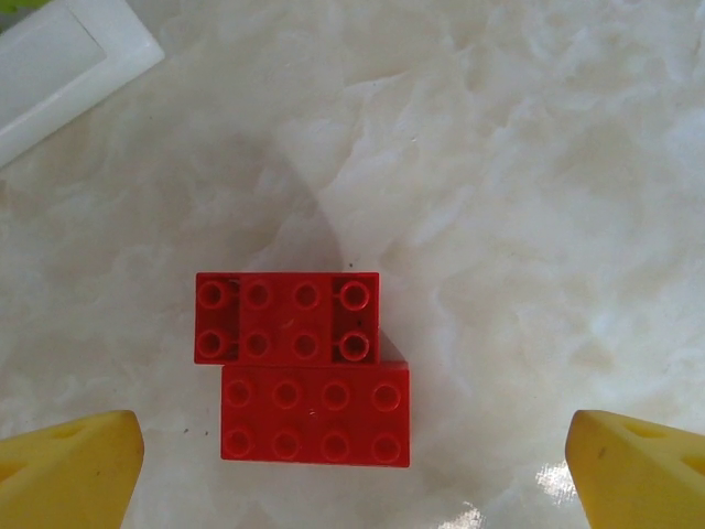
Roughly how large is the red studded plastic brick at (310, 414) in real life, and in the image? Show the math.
Real span ≈ 6.2 cm
Edges: (221, 414), (409, 414)
Span in the image = 409 - 221 = 188 px
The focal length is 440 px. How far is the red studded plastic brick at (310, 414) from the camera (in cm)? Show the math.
Distance from the camera = focal length × real span / span in the image = 440 × 6.2 / 188 = 14.5 cm
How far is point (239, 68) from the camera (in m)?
0.173
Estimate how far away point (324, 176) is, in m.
0.167
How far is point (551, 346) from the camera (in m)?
0.155
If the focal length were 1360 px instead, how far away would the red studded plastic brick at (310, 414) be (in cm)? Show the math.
Distance from the camera = focal length × real span / span in the image = 1360 × 6.2 / 188 = 44.9 cm
